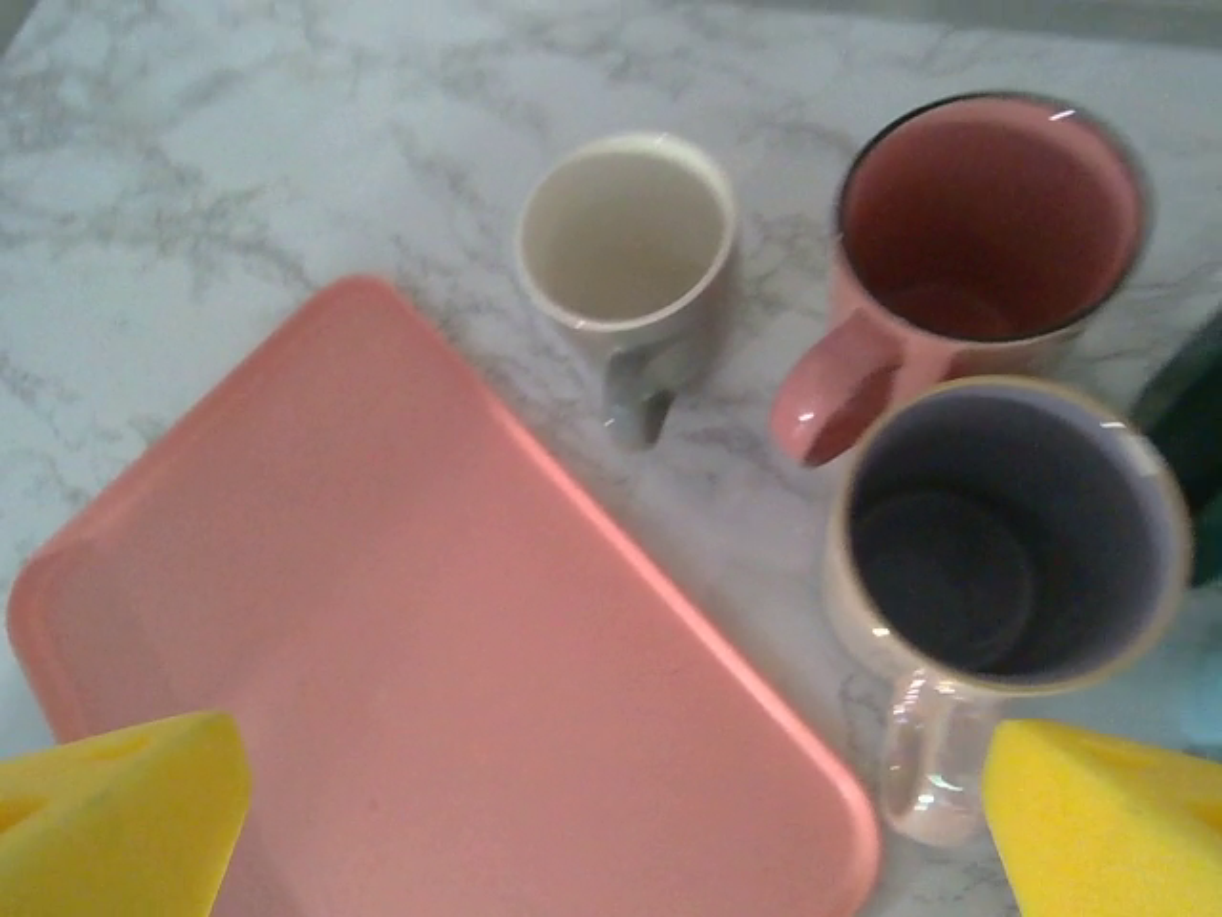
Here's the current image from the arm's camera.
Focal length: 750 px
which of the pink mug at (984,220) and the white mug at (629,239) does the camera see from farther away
the white mug
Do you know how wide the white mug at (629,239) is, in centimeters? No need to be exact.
7 centimeters
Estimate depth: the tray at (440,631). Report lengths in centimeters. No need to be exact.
34 centimeters
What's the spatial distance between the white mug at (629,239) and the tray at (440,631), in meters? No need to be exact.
0.19 meters
